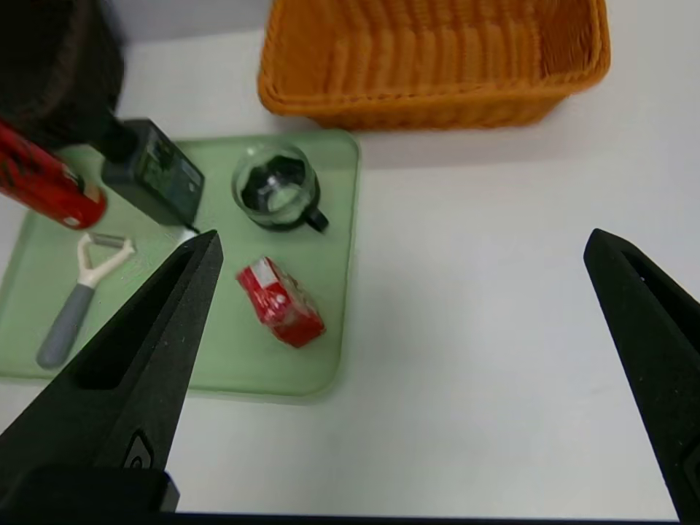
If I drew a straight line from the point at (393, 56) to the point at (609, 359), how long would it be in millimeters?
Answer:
About 364 millimeters
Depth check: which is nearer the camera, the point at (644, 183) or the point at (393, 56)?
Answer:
The point at (644, 183)
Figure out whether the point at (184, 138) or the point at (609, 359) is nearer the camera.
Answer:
The point at (609, 359)
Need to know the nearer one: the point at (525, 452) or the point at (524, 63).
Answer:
The point at (525, 452)
